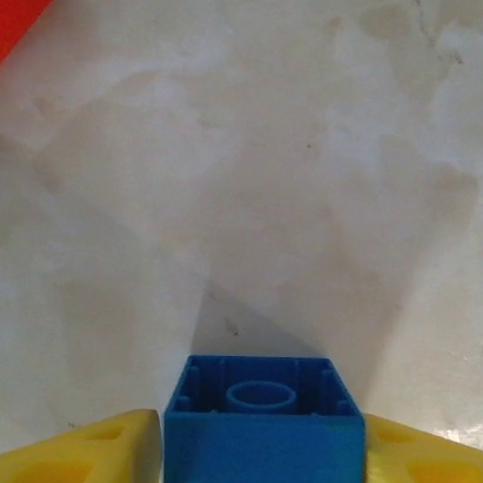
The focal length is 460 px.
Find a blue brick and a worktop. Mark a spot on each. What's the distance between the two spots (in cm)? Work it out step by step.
Blue brick: pixel (263, 434), depth ≈ 7.1 cm
Worktop: pixel (348, 156), depth ≈ 9.8 cm
Difference across the image ≈ 5.2 cm
Depth difference = 9.8 - 7.1 = 2.7 cm
Straight-line distance = √(difference across the image² + depth difference²) = √(5.2² + 2.7²) = 5.9 cm
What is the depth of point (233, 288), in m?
0.101
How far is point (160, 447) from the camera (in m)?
0.090
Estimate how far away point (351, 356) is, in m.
0.102
